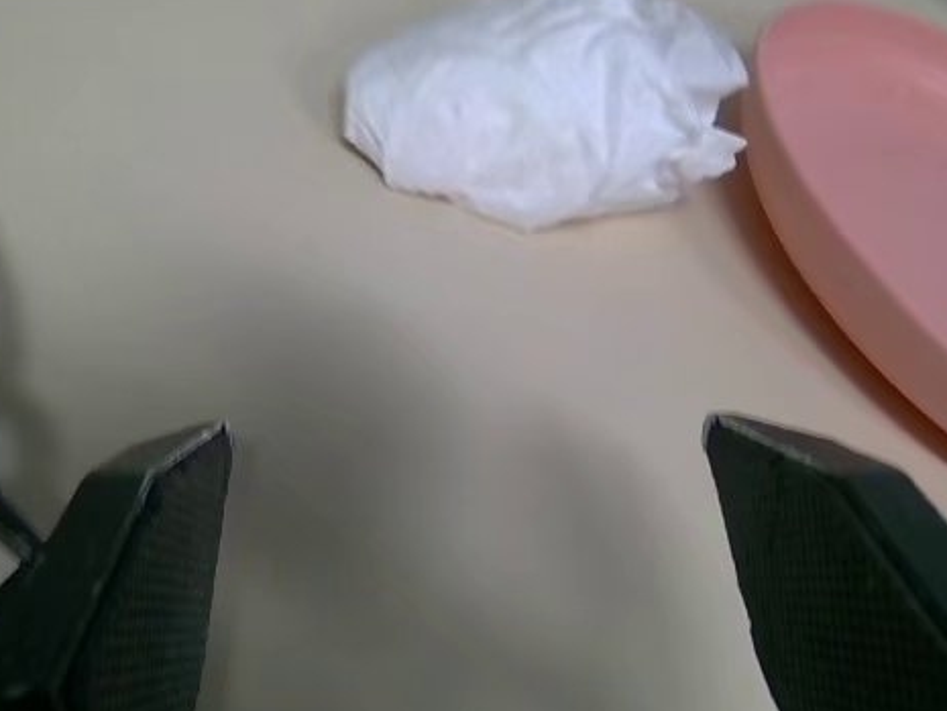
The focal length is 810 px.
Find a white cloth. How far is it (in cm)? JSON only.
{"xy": [548, 102], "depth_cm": 16.3}
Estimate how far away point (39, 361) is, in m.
0.116
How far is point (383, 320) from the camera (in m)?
0.146
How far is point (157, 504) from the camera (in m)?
0.073
